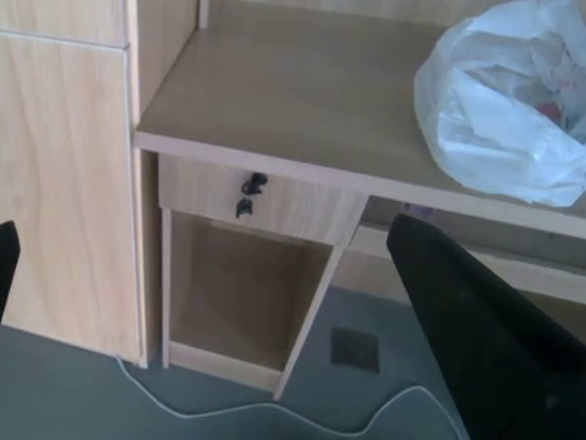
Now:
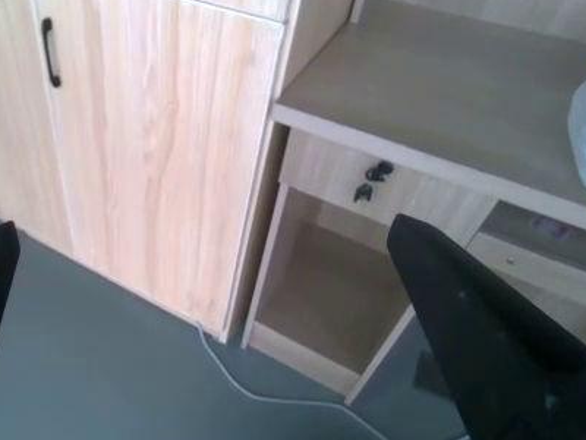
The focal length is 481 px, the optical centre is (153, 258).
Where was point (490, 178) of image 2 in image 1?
[356, 176]
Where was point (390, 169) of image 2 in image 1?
[264, 180]
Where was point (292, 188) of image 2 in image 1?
[174, 211]
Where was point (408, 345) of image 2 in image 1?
[318, 327]
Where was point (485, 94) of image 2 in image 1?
[338, 87]
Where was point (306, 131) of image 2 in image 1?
[174, 154]
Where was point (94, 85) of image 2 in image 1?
out of view
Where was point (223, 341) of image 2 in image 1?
[144, 365]
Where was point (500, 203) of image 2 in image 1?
[371, 198]
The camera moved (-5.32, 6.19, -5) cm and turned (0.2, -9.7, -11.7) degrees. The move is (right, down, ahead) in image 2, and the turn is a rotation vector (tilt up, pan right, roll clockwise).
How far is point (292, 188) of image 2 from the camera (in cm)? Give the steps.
Same point in image 1: (174, 211)
Lens distortion: small
With the camera's turn undone = (174, 211) rotated by (-0.2, 9.7, 11.7) degrees = (266, 225)
Parallax in y = 225 - 188 = 37 px
Pixels from centre = 225 - 258 = -33 px
Depth = (focal length · move down - pixels from centre · move ahead) / parallax = (481 · 6.19 - (-33) · (-5)) / 37 = (2977.39 - 165) / 37 = 2812.39 / 37 = 76.0 cm
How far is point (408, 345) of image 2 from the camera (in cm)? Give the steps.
Same point in image 1: (318, 327)
Lens distortion: small
With the camera's turn undone = (318, 327) rotated by (-0.2, 9.7, 11.7) degrees = (396, 377)
Parallax in y = 377 - 345 = 32 px
Pixels from centre = 377 - 258 = 119 px
Depth = (focal length · move down - pixels from centre · move ahead) / parallax = (481 · 6.19 - 119 · (-5)) / 32 = (2977.39 - (-595)) / 32 = 3572.39 / 32 = 111.6 cm
